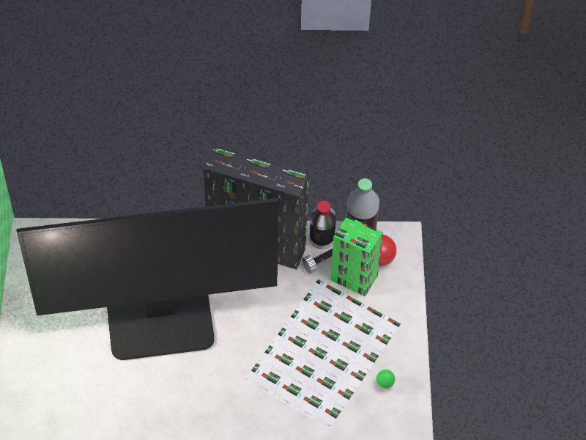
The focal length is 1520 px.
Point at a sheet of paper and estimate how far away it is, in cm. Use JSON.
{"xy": [322, 353], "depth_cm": 322.6}
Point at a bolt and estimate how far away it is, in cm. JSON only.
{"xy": [313, 262], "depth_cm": 331.2}
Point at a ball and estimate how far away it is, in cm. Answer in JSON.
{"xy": [385, 378], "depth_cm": 315.1}
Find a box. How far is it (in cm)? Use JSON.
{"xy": [356, 256], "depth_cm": 319.8}
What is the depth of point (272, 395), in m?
3.167
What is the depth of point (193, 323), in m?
3.250
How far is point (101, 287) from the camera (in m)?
3.109
